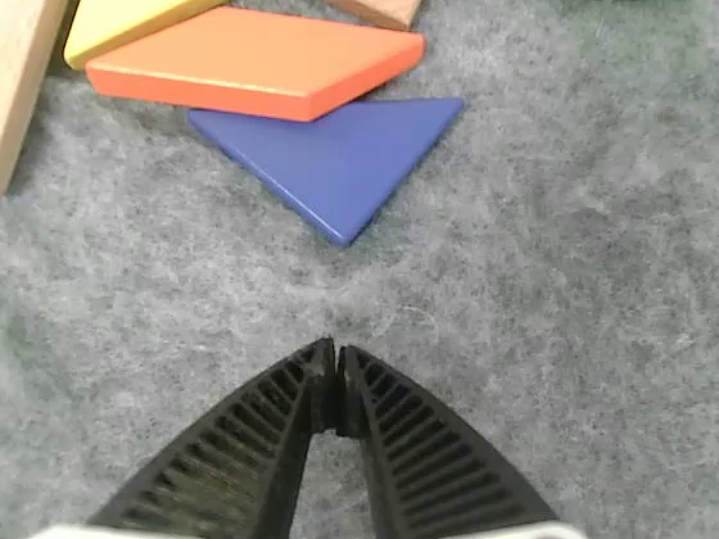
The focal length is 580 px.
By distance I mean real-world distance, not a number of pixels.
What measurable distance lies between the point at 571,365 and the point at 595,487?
29mm

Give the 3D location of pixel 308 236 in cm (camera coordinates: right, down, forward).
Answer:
(-1.2, -0.8, 13.9)

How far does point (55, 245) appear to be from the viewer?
0.133 metres

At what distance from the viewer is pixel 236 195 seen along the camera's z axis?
13.7cm

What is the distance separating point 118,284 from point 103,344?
0.014m

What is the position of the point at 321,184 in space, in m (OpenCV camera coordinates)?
(-0.009, -0.019, 0.132)

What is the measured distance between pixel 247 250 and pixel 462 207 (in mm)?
52

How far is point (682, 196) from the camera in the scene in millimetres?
147

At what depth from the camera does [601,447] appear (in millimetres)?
139

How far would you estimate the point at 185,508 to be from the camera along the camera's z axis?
82 millimetres

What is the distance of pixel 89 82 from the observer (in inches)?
5.35

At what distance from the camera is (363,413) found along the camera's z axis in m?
0.108

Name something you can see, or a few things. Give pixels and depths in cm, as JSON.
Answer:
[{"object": "purple triangle", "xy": [337, 157], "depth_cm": 13.4}, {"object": "orange parallelogram", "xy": [254, 63], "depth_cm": 13.2}]

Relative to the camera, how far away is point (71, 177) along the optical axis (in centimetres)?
13.4

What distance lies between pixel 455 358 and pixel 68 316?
0.089 m
